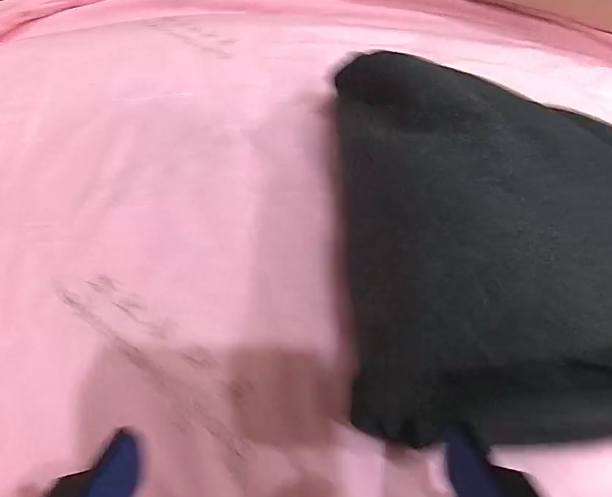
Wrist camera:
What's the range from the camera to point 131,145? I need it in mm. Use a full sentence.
The camera is separated from point 131,145 by 239 millimeters.

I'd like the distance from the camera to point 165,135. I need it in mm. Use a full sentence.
Measured from the camera, point 165,135 is 246 millimeters away.

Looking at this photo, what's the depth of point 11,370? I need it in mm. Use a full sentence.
From the viewpoint of this photo, point 11,370 is 146 millimeters away.

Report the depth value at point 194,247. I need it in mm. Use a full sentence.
The camera is separated from point 194,247 by 192 millimeters.

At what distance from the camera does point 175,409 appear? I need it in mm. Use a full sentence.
The picture puts point 175,409 at a depth of 144 millimeters.

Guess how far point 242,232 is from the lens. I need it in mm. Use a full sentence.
Point 242,232 is at a depth of 199 millimeters.

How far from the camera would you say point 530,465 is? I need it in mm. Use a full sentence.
Measured from the camera, point 530,465 is 138 millimeters away.

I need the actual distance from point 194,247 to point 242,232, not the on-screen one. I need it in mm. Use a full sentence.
Taking depth into account, point 194,247 and point 242,232 are 22 millimeters apart.

